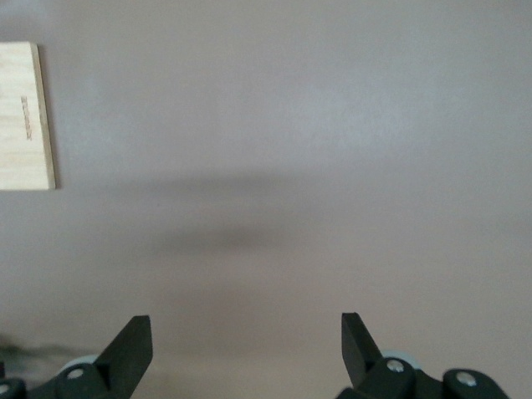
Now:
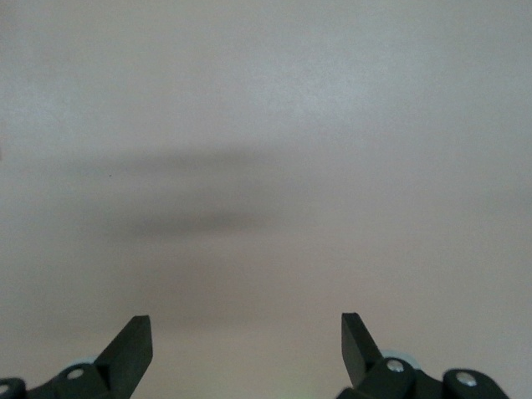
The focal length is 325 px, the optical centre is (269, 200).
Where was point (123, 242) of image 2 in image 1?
[167, 269]
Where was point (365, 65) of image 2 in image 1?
[410, 101]
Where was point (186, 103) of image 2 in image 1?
[232, 137]
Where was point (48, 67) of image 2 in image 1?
[109, 105]
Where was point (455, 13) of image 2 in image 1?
[503, 50]
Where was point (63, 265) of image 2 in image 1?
[109, 289]
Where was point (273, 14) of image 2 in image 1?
[318, 54]
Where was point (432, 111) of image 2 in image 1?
[479, 146]
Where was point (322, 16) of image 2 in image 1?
[366, 55]
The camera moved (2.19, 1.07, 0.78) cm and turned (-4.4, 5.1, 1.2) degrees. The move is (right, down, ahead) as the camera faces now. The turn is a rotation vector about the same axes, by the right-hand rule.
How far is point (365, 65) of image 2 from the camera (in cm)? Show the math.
Match in image 1: (410, 101)
Lens distortion: small
With the camera's turn undone = (410, 101) rotated by (4.4, -5.1, -1.2) degrees = (378, 74)
Shift in x = 378 - 365 = 13 px
Pixels from centre = 378 - 269 = 109 px
Depth = (focal length · move right - pixels from centre · move ahead) / shift = (325 · 2.19 - 109 · 0.78) / 13 = (711.75 - 85.02) / 13 = 626.73 / 13 = 48.2 cm
